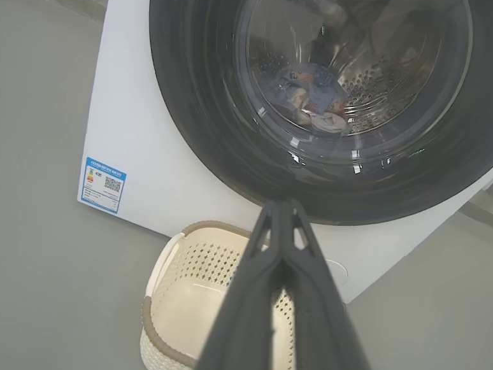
What's the actual width across the blue label sticker at x=103, y=180? In inches, please. Digits only.
2.6

Estimate depth: the white washing machine at x=327, y=64. In inches, please. Digits only.
18.6

How far is the blue label sticker at x=103, y=180 from me, looking through this camera? In inches, please. Digits only.
20.8

What's the camera's distance to the basket at x=191, y=277? In inches, please. Digits only.
22.7

